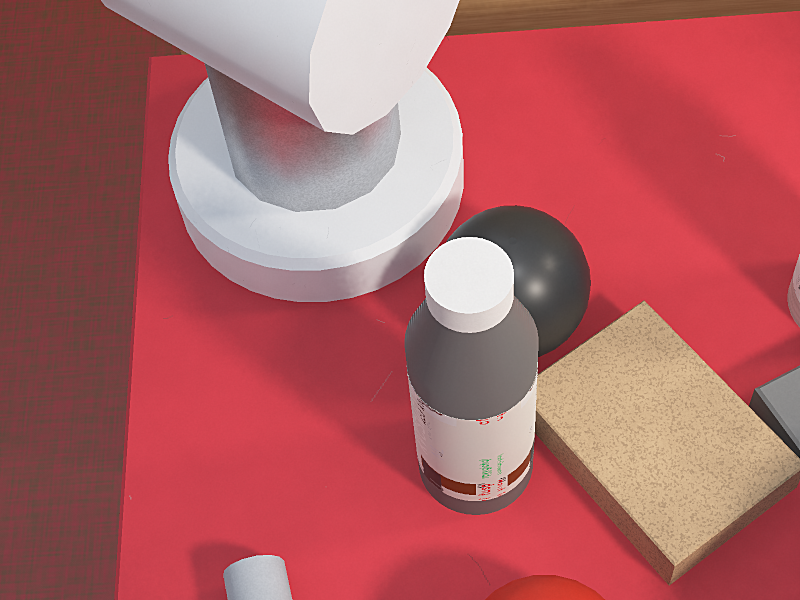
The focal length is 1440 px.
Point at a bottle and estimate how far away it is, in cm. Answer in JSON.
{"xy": [472, 379], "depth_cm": 50.1}
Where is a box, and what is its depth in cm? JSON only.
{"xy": [660, 441], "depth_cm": 58.4}
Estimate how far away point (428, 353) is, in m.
0.50
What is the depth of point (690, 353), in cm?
60.4
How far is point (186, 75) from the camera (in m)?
0.73
